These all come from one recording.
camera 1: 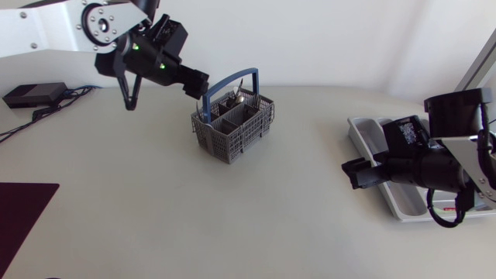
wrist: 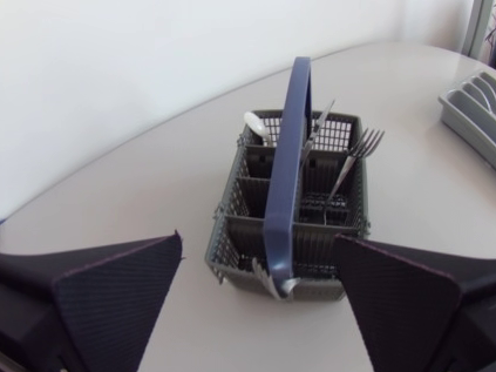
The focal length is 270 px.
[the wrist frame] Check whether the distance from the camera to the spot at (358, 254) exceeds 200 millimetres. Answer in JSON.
{"estimate": false}
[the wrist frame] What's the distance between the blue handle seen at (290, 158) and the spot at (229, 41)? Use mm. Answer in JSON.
{"estimate_mm": 447}
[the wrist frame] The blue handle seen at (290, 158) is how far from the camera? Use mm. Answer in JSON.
{"estimate_mm": 176}
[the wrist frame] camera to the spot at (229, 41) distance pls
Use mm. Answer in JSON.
{"estimate_mm": 510}
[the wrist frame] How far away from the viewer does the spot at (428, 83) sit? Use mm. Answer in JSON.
{"estimate_mm": 519}
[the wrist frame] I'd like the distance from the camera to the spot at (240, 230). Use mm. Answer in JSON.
{"estimate_mm": 283}
